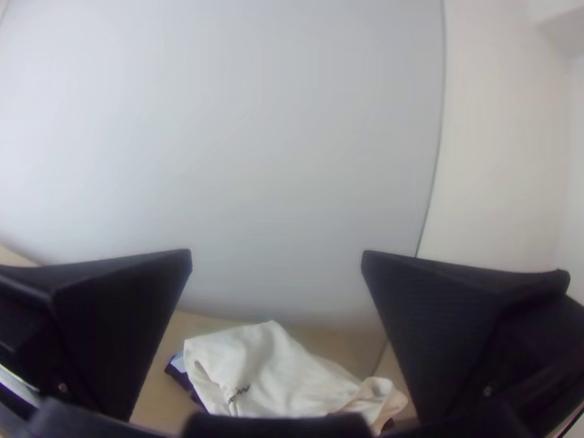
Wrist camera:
how far away is the point at (343, 227) from the camera in this shot
Answer:
Approximately 76.6 cm.
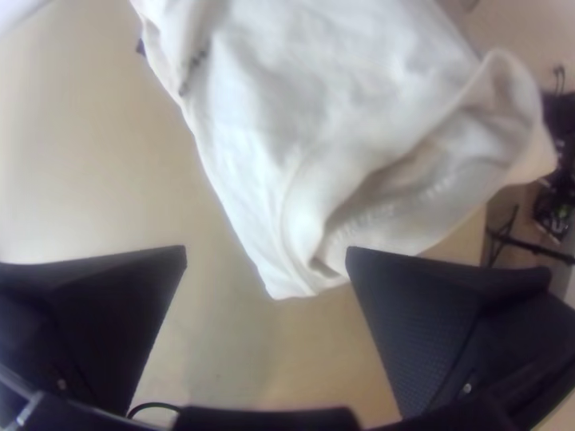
how far away is the point at (397, 355) from the camera in this shot
Answer:
Approximately 7.7 cm.
